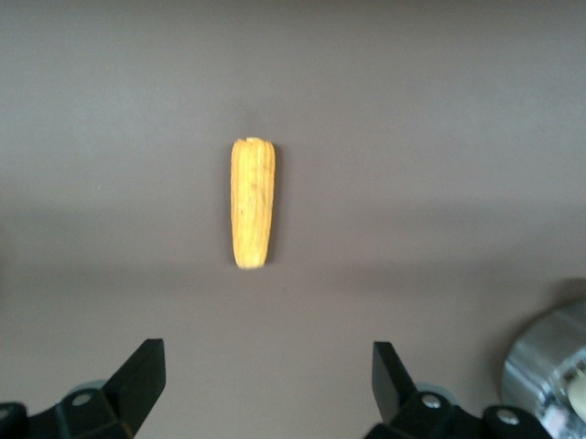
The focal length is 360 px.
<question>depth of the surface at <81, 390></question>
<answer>111 mm</answer>
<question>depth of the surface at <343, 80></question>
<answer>425 mm</answer>
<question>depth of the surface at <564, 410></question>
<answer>497 mm</answer>
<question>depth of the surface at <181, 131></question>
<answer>441 mm</answer>
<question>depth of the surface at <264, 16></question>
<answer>414 mm</answer>
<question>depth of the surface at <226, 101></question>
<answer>433 mm</answer>
